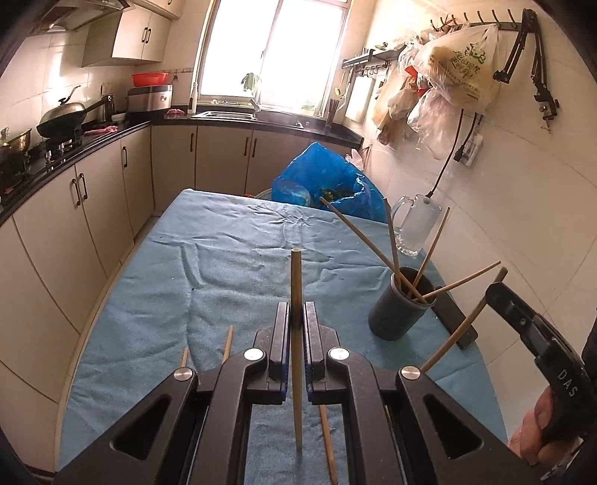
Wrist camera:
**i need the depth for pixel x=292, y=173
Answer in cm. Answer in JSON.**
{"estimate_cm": 78.4}

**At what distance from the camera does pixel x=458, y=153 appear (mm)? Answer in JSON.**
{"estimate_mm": 555}

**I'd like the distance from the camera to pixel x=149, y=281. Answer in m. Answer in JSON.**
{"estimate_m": 0.319}

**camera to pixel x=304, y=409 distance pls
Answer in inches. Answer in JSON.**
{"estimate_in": 9.1}

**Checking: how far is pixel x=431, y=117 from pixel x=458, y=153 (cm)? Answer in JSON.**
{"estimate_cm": 15.5}

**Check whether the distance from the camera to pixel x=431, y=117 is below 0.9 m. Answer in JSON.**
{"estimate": true}

